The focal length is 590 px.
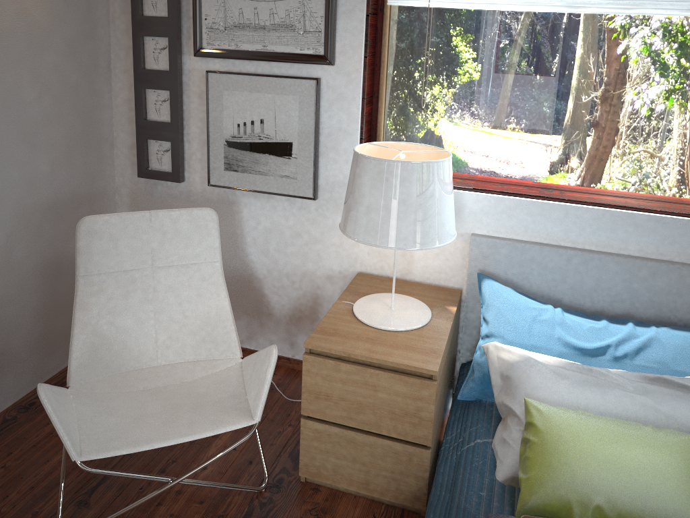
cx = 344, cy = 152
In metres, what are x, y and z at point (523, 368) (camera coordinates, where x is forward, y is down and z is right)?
(1.81, 0.66, 0.55)

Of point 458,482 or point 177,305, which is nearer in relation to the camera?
point 458,482

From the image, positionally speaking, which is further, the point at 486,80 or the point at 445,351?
the point at 486,80

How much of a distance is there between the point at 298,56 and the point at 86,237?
1032mm

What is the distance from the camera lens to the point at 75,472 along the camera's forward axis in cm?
197

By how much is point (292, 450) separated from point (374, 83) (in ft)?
4.69

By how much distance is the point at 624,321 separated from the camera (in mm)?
2035

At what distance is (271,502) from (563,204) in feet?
4.66

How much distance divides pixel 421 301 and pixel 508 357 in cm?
40

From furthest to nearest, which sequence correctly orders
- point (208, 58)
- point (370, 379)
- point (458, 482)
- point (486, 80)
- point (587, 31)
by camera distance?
point (208, 58) > point (486, 80) > point (587, 31) > point (370, 379) > point (458, 482)

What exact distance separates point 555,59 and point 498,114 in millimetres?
294

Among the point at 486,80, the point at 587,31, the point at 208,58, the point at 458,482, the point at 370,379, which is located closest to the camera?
the point at 458,482

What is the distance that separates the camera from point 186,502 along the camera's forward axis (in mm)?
1868

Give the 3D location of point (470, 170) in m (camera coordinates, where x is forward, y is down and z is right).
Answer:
(2.38, 0.08, 0.51)

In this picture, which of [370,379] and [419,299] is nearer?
[370,379]

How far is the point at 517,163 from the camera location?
2.32 m

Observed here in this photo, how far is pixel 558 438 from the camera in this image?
1.54 meters

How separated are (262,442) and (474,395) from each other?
80cm

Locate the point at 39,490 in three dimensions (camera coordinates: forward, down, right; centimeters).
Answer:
(189, 109, -98)

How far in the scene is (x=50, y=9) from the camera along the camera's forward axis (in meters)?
2.29

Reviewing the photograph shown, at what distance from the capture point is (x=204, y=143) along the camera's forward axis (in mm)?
2573

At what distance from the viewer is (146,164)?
265 centimetres

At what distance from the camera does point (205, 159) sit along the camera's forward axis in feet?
8.49
